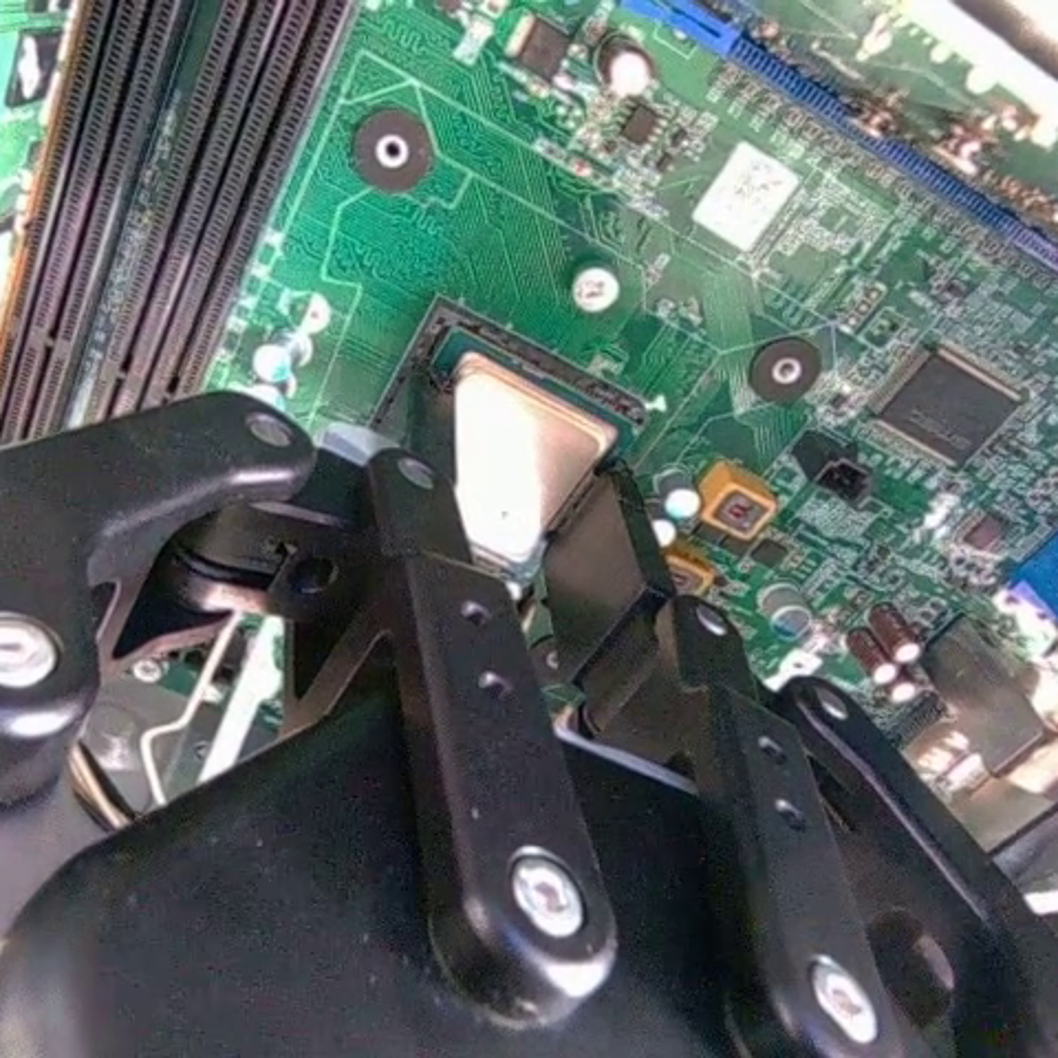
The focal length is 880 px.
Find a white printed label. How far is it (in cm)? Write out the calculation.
Location: (752, 188)
Edge pixels: (717, 179), (774, 216)
Size in pixels = √((774 − 717)² + (216 − 179)²) = 68 px
Real size ≈ 1.1 cm
Depth = focal length × real size ÷ size in pixels = 880 × 1.1 ÷ 68 = 14.2 cm
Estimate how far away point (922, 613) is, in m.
0.18
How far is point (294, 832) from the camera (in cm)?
6.6
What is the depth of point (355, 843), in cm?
6.7
